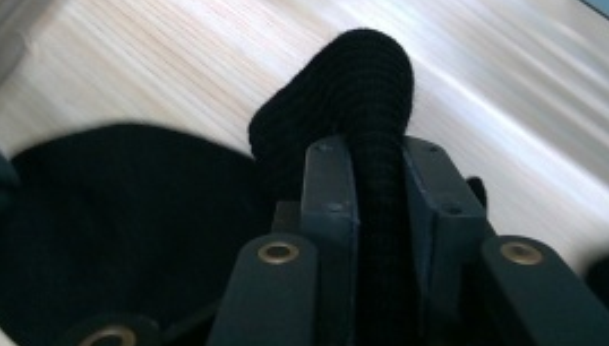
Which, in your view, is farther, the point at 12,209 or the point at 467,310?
the point at 12,209

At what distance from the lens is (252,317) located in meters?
0.058

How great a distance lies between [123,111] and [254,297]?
121mm

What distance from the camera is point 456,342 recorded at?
7.8 centimetres

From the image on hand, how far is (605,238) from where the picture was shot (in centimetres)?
14.5

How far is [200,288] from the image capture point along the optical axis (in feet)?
0.459

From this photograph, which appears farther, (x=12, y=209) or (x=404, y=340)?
(x=12, y=209)

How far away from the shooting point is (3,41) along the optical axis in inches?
6.70

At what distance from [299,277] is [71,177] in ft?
0.374

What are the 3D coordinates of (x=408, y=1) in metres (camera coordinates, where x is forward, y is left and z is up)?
(0.160, -0.035, 0.057)

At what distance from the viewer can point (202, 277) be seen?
5.56 inches

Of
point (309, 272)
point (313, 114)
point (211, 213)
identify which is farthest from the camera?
point (211, 213)

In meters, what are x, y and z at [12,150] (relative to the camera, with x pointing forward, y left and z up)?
(0.166, 0.096, 0.008)

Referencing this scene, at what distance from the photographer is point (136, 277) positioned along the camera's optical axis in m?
0.139

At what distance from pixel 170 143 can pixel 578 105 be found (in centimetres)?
13.0

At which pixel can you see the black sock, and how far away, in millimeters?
(361, 84), 110 millimeters

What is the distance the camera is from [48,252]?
14.1 cm
